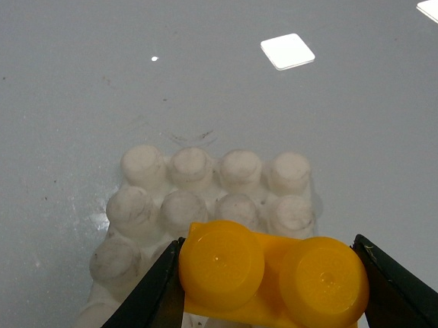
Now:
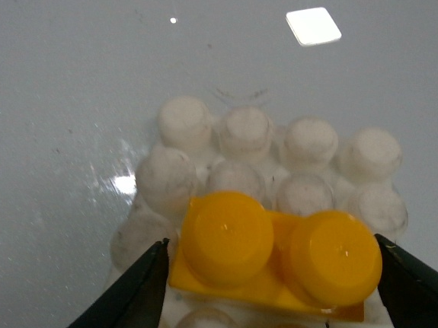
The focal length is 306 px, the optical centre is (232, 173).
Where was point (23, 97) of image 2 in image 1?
[15, 158]
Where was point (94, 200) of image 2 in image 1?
[76, 234]
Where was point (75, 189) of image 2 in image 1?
[61, 227]
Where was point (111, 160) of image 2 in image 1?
[89, 200]
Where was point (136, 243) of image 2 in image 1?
[108, 260]
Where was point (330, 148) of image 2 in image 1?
[254, 171]
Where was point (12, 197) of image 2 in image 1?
[11, 239]
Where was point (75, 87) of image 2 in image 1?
[57, 146]
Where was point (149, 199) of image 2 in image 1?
[117, 226]
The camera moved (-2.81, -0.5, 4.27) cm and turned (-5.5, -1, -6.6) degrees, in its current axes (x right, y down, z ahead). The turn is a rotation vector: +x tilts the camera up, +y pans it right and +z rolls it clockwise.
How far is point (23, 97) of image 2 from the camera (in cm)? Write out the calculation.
Same point in image 1: (15, 158)
Lens distortion: small
Without the rotation = (15, 158) rotated by (5.5, 1, 6.6) degrees = (25, 104)
Parallax in y = 104 - 97 = 7 px, too small to triangulate
Estimated depth ~ 18.4 cm
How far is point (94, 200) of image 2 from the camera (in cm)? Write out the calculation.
Same point in image 1: (76, 234)
Lens distortion: small
Without the rotation = (76, 234) rotated by (5.5, 1, 6.6) degrees = (80, 186)
Parallax in x = 80 - 94 = -14 px
Pixels from centre = 80 - 232 = -152 px
Depth = (focal length * move right - pixels from centre * move ahead) / parallax = (306 * (-2.81) - (-152) * 4.27) / (-14) = (-859.86 - (-649.04)) / (-14) = -210.82 / (-14) = 15.1 cm
